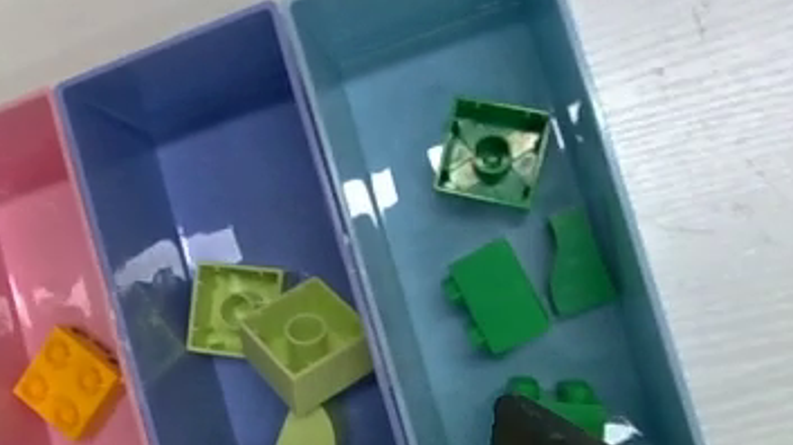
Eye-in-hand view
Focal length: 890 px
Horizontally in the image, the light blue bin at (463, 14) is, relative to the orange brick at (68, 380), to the right.
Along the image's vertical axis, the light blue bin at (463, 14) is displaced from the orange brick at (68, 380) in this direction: up.
